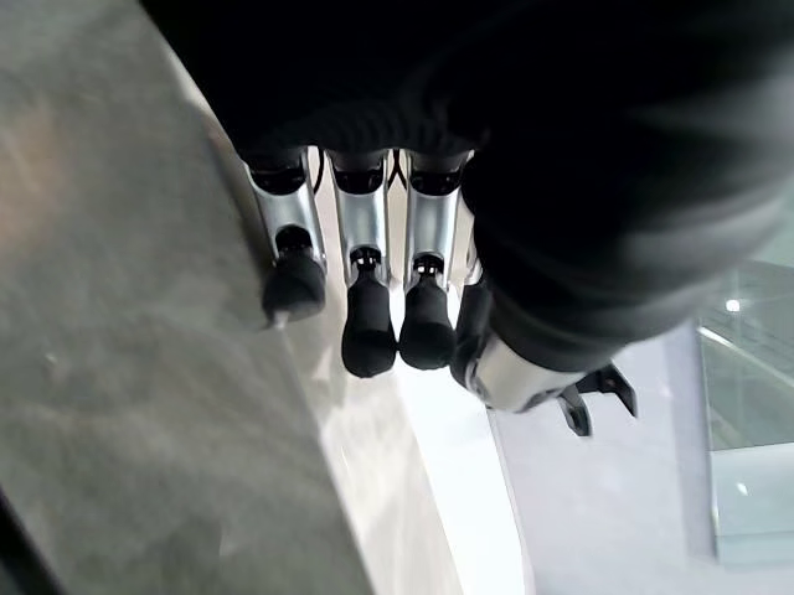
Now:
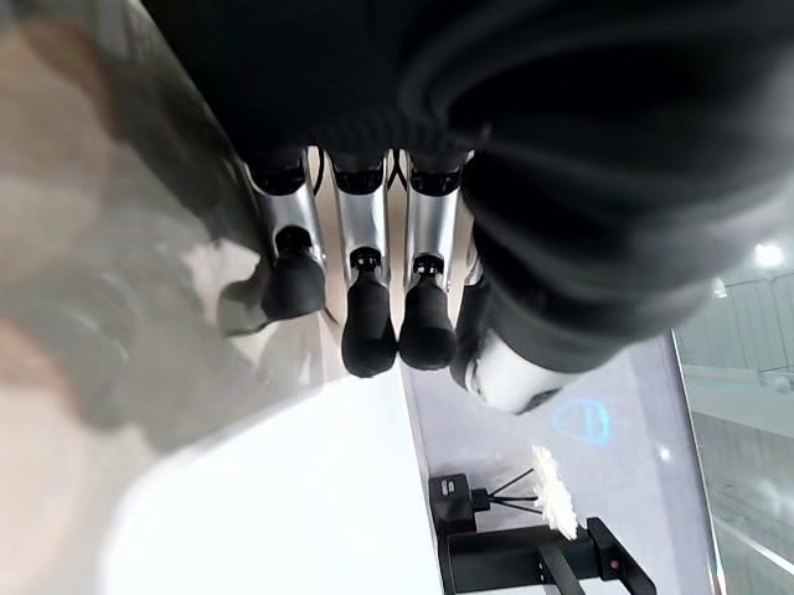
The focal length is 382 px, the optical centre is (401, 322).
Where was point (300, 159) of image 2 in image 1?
on the gripper
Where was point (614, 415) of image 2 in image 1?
hidden
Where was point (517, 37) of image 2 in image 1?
on the gripper
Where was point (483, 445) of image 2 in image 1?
hidden
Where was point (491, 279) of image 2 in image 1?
on the gripper
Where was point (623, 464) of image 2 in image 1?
hidden
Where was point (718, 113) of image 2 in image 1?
on the gripper
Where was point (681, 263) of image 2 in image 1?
on the gripper
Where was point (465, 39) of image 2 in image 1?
on the gripper
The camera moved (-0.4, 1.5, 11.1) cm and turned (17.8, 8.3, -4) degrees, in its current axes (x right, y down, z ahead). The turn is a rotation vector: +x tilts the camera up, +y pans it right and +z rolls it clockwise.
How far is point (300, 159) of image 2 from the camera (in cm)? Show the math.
Same point in image 1: it moves with the camera, so can't triangulate
Depth by eye: about 9.5 cm
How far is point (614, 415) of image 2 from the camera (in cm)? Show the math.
Same point in image 1: hidden, so can't triangulate
Depth by eye: about 50.0 cm
